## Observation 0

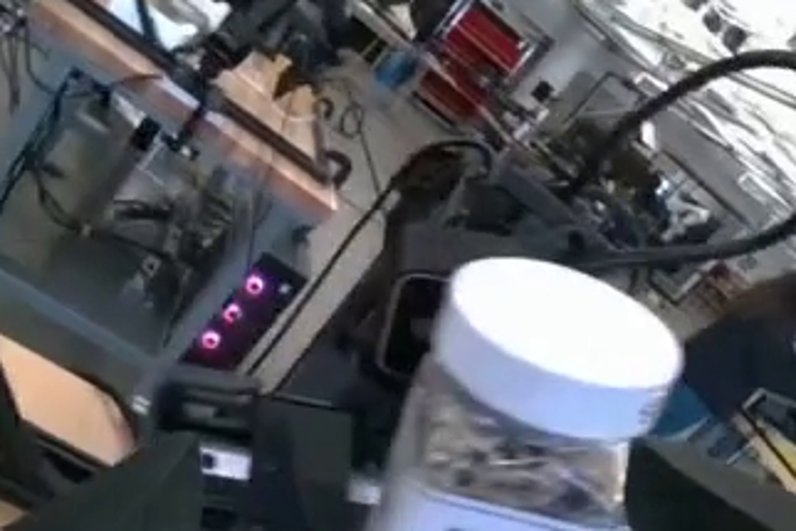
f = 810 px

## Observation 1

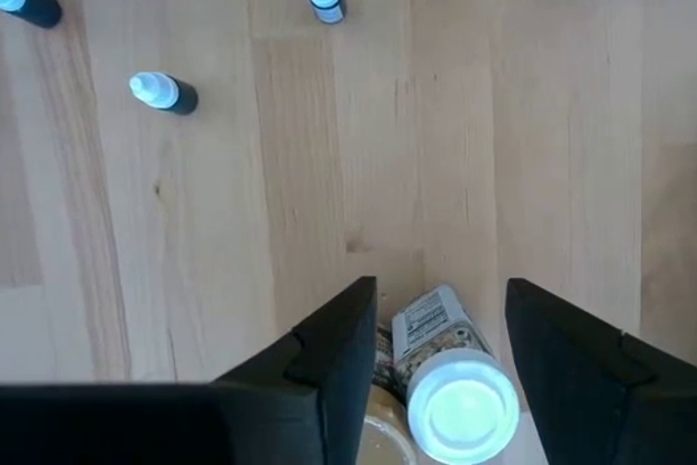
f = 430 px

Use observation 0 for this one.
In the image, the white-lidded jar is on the right.
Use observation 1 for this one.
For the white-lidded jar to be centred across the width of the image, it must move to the left.
